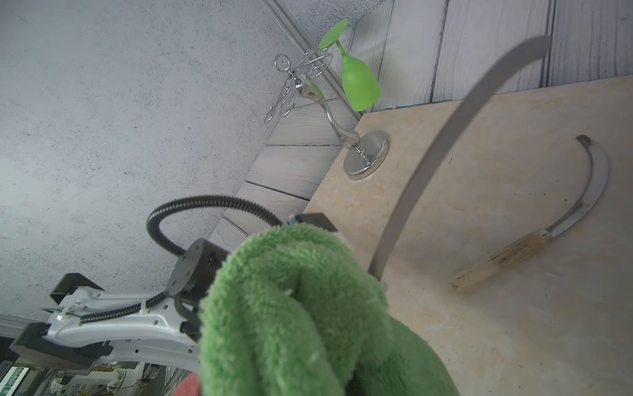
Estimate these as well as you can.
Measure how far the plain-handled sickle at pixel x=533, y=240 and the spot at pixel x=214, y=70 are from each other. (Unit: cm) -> 74.3 cm
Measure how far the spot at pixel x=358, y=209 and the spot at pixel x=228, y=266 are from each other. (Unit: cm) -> 53.9 cm
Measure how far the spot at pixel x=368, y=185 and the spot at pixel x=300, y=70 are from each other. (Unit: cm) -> 30.9 cm
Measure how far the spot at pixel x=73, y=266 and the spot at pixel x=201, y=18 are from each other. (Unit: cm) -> 66.4 cm
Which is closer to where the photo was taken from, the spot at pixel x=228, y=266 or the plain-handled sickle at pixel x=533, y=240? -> The spot at pixel x=228, y=266 is in front.
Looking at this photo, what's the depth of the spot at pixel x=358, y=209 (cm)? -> Its depth is about 58.4 cm.
